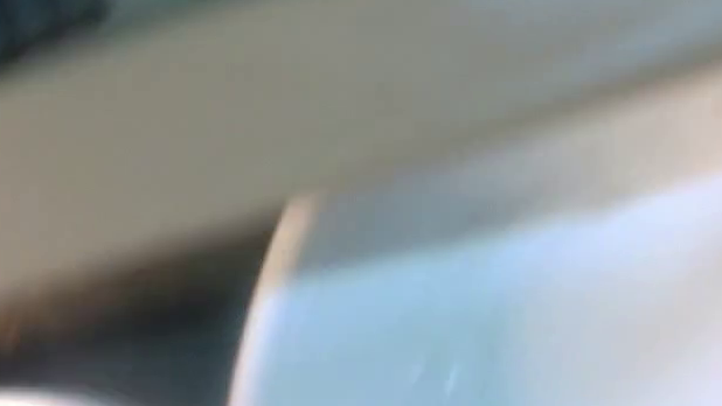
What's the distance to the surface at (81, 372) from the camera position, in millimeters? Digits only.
178

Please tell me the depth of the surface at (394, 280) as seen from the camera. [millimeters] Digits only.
158

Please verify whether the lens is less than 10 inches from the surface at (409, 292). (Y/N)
Y.

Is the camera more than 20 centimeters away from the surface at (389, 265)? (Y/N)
N.

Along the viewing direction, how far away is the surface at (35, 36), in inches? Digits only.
6.6

